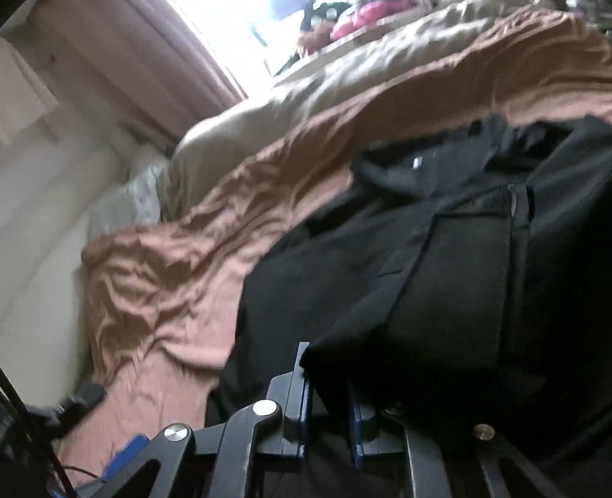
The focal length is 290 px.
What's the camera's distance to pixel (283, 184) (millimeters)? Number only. 605
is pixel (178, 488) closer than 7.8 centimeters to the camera Yes.
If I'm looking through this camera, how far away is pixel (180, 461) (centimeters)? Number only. 5.4
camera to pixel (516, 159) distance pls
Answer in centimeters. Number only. 22.6
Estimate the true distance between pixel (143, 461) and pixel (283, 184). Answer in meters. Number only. 0.584
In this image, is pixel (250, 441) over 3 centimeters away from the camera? Yes.
